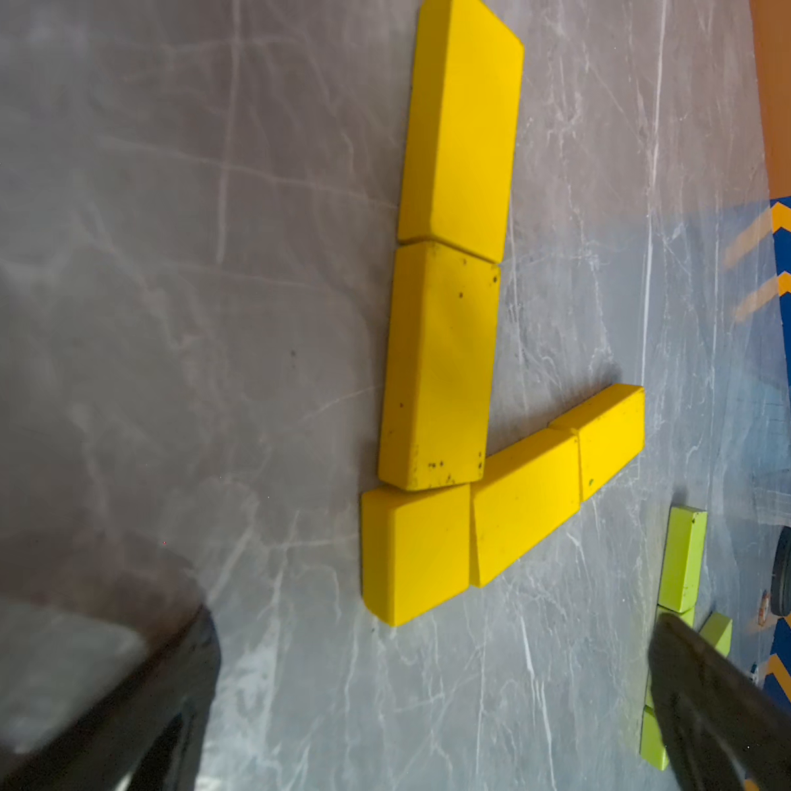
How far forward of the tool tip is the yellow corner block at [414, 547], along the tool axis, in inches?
0.9 in

